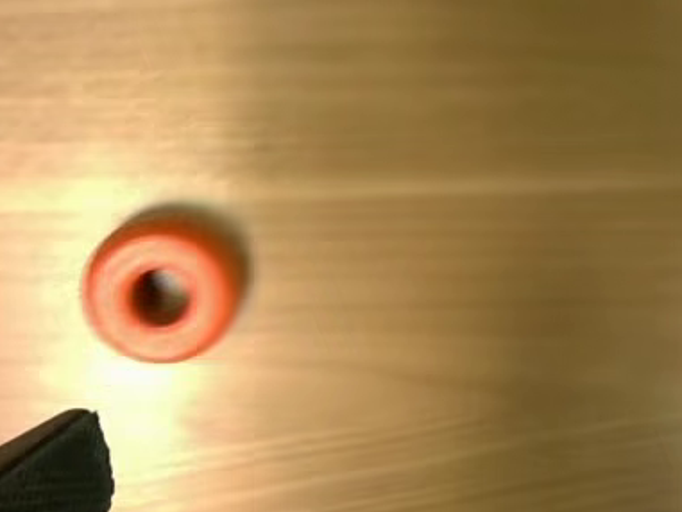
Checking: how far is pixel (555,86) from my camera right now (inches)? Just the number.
8.7

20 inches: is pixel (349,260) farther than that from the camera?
no

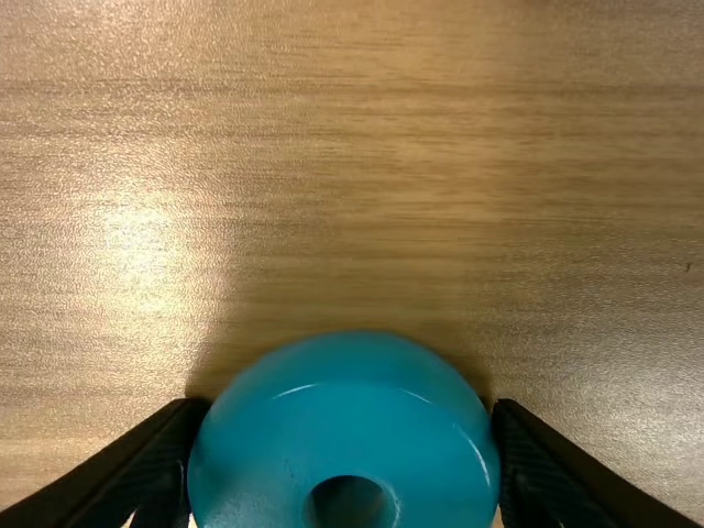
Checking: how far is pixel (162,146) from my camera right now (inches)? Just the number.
3.2

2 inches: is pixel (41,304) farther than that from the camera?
yes

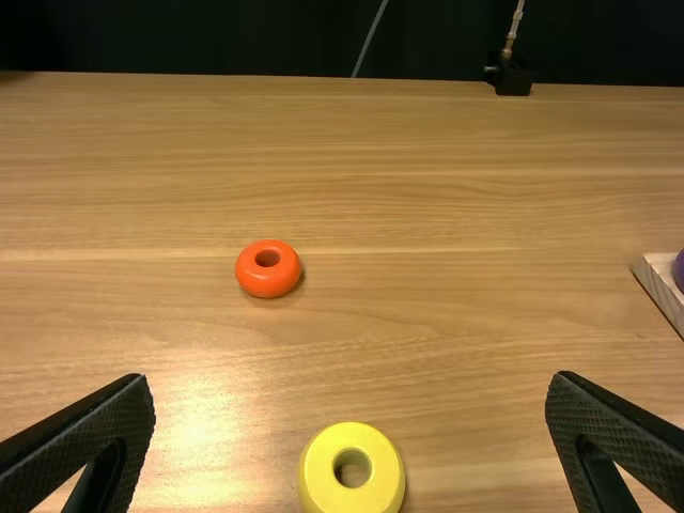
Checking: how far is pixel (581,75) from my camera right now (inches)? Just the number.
26.6

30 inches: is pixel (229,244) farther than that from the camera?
no

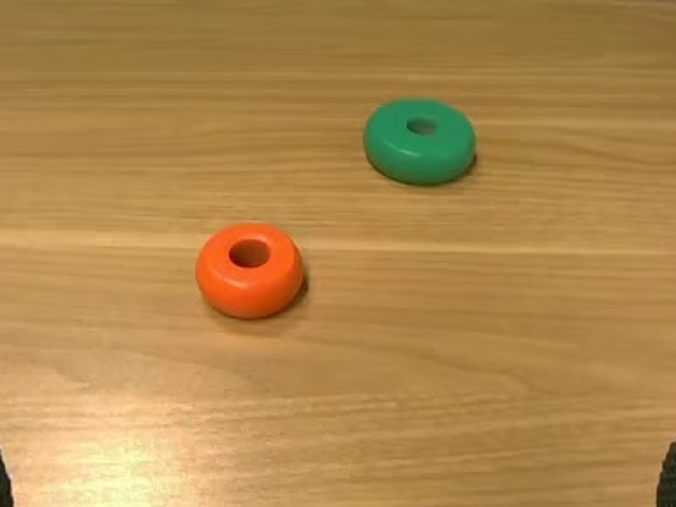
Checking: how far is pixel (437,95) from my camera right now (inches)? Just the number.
16.4

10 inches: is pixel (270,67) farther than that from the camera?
yes

